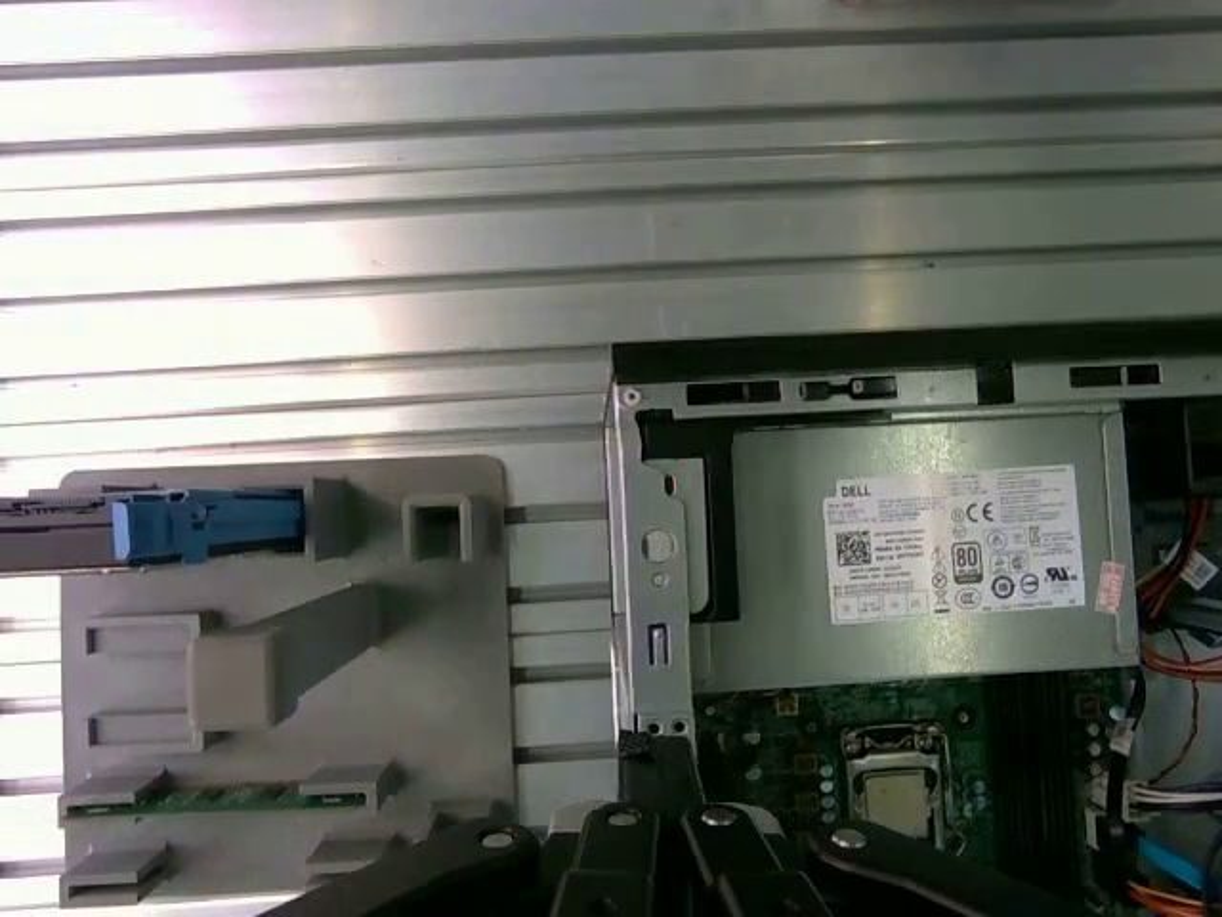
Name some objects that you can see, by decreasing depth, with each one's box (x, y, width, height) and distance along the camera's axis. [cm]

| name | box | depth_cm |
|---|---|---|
| green motherboard | [697, 671, 426, 193] | 35.5 |
| blue plastic connector | [111, 489, 193, 76] | 22.5 |

